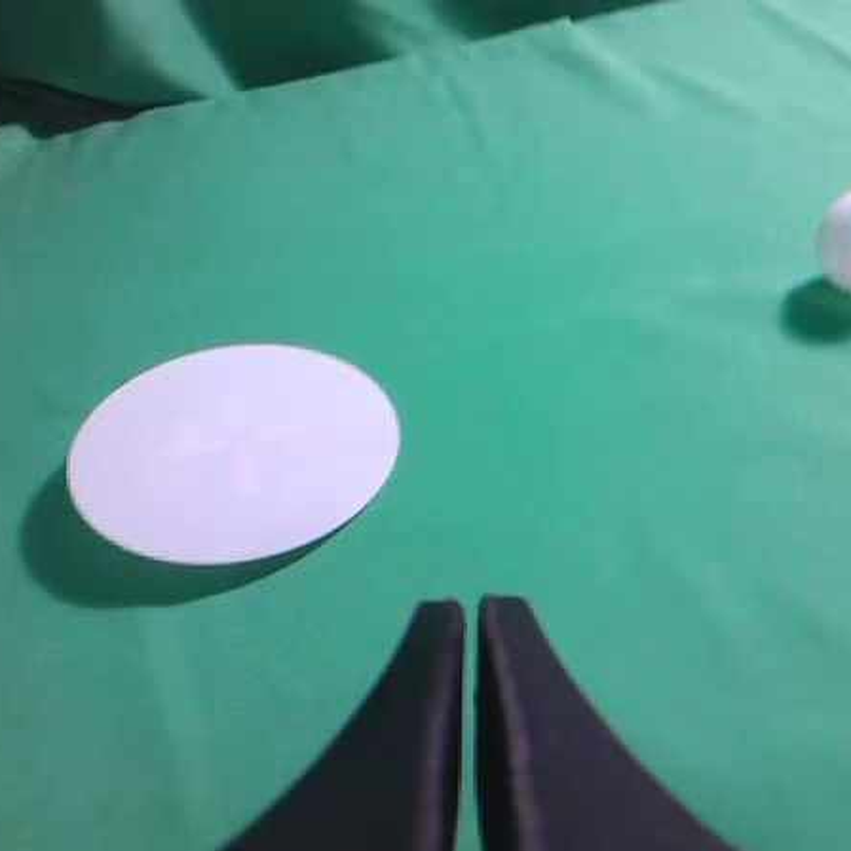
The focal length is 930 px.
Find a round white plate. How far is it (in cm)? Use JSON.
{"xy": [232, 454], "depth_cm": 34.6}
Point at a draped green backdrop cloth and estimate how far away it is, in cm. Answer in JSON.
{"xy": [772, 511], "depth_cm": 29.9}
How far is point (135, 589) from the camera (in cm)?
31.0
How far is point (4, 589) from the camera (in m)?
0.318
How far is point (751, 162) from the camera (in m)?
0.480
